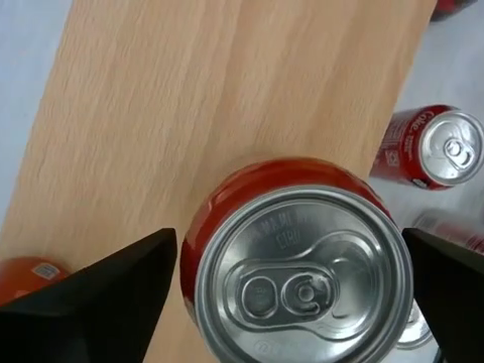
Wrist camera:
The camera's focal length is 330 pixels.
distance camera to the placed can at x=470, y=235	0.28 meters.
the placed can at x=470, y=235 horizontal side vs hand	Right.
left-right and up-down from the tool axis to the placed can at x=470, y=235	Right: 0.18 meters, then down: 0.08 meters.
